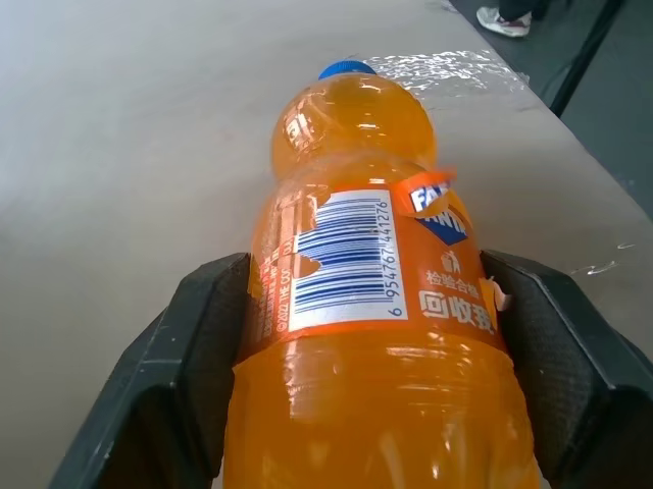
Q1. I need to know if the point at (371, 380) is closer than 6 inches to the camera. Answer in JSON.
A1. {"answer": true}

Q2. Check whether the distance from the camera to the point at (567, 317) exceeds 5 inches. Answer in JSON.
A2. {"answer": false}

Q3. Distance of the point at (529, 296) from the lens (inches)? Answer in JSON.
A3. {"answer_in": 3}

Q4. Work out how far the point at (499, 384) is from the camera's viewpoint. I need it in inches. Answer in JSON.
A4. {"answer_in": 3}

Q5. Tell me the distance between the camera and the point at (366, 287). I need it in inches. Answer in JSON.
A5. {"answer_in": 3}

